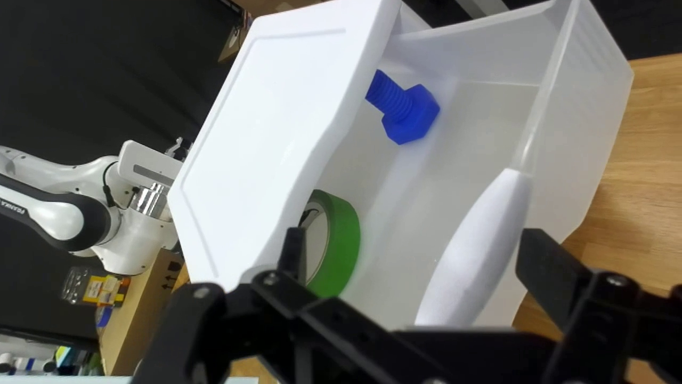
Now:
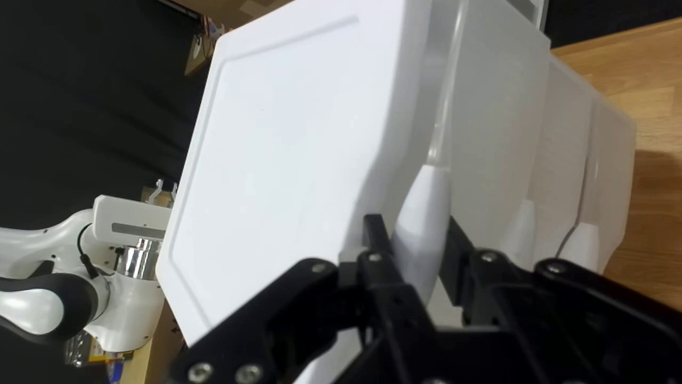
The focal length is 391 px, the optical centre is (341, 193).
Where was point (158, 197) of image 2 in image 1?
[176, 151]
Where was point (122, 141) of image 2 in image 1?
[149, 110]
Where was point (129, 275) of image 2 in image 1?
[139, 211]
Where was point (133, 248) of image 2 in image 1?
[147, 189]
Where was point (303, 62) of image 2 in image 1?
[300, 44]
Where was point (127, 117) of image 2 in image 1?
[158, 89]
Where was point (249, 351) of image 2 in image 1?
on the gripper
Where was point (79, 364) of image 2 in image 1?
[73, 301]
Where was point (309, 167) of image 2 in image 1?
[288, 109]
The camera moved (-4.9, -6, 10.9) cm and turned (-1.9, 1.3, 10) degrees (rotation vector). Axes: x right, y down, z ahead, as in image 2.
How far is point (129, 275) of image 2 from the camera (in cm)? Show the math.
Same point in image 1: (139, 211)
Lens distortion: small
Corrected for the turn = (139, 211) rotated by (1.9, -1.3, -10) degrees = (133, 234)
Disparity in y = 234 - 275 = -41 px
Pixels from centre = 234 - 193 = 41 px
Depth = (focal length × move down - pixels from centre × move ahead) / disparity = (391 × (-6) - 41 × 10.9) / (-41) = (-2346 - 446.9) / (-41) = -2792.9 / (-41) = 68.1 cm
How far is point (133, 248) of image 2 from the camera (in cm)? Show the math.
Same point in image 1: (147, 189)
Lens distortion: small
Corrected for the turn = (147, 189) rotated by (1.9, -1.3, -10) degrees = (137, 211)
Disparity in y = 211 - 248 = -37 px
Pixels from centre = 211 - 193 = 18 px
Depth = (focal length × move down - pixels from centre × move ahead) / disparity = (391 × (-6) - 18 × 10.9) / (-37) = (-2346 - 196.2) / (-37) = -2542.2 / (-37) = 68.7 cm
